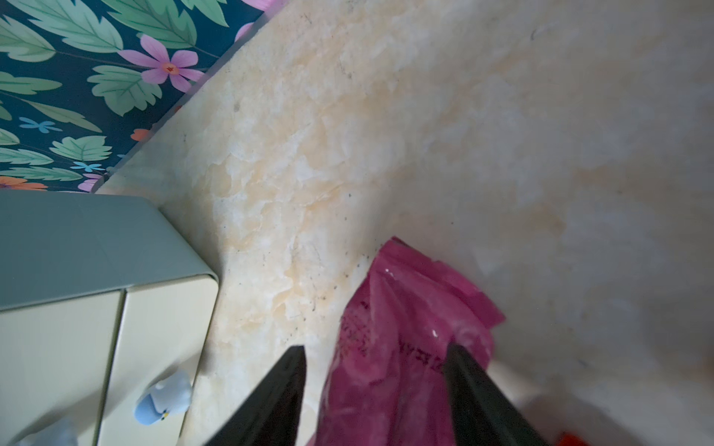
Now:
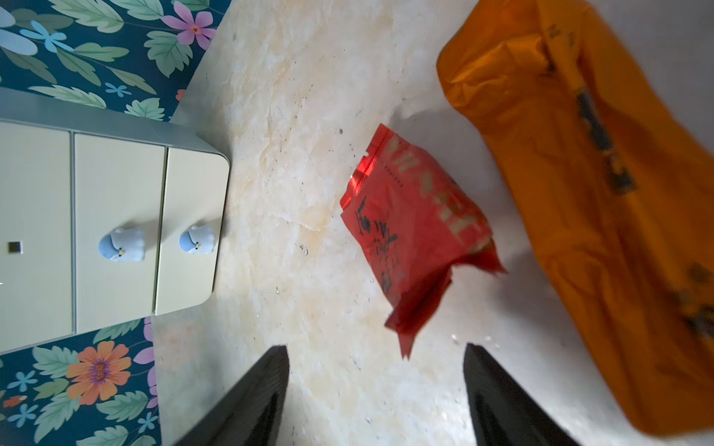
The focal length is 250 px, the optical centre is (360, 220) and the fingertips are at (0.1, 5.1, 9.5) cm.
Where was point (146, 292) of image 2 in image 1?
out of view
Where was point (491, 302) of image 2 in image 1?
out of view
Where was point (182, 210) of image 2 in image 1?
[141, 367]
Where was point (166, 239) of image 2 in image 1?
[112, 412]
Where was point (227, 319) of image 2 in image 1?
out of view
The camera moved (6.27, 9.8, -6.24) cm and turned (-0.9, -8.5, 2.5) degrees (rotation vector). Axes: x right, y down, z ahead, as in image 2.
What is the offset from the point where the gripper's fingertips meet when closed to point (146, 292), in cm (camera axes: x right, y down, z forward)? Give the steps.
Match in image 1: out of view, so can't triangulate
Depth ≈ 24.5 cm
Right of the camera ≈ -21.1 cm
Down from the camera ≈ 6.6 cm
Offset = (right, down, depth) − fingertips = (-21.1, 6.6, 24.5) − (0.1, 5.1, 9.5) = (-21.2, 1.5, 15.0) cm
Between the fingers? no
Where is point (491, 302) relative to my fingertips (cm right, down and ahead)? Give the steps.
Match in image 1: out of view, so can't triangulate
Depth ≈ 11.1 cm
Right of the camera ≈ 5.8 cm
Down from the camera ≈ 3.4 cm
Offset = (right, down, depth) − fingertips = (5.8, 3.4, 11.1) − (0.1, 5.1, 9.5) = (5.7, -1.7, 1.6) cm
Between the fingers? no
